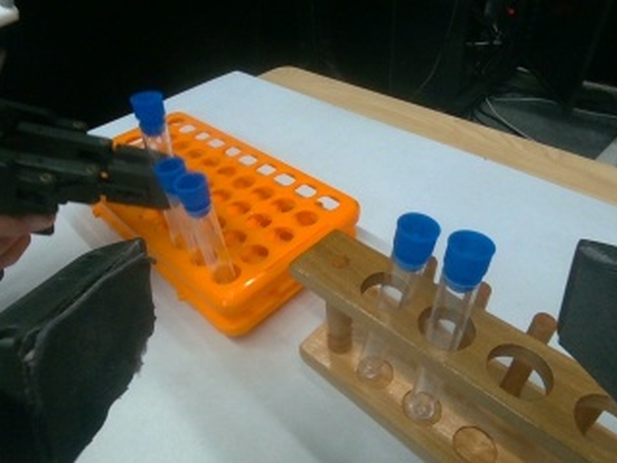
which one closer to camera, the wooden rack seen at column 484, row 386 or the point at column 265, row 419? The wooden rack seen at column 484, row 386
Is the point at column 143, row 367 more in the foreground than the point at column 139, row 53? (Y/N) Y
Work out whether the point at column 74, row 386 or the point at column 486, row 27 is the more distant one. The point at column 486, row 27
How long would a straight line from the wooden rack seen at column 484, row 386 to the point at column 265, row 419 be? 130 mm
From where this photo was taken, how far away is the point at column 573, row 209? 343 mm
distance the point at column 74, row 386 and the point at column 488, row 116 1934 mm
From where this photo was taken, how far away is the point at column 488, row 116? 1753 mm
